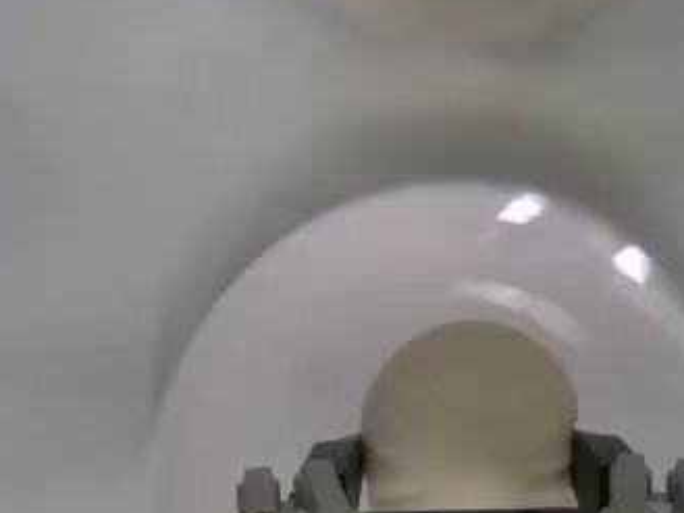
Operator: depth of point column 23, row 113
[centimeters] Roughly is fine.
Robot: 39 cm
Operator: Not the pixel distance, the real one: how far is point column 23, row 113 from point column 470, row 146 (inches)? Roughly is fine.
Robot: 9 in
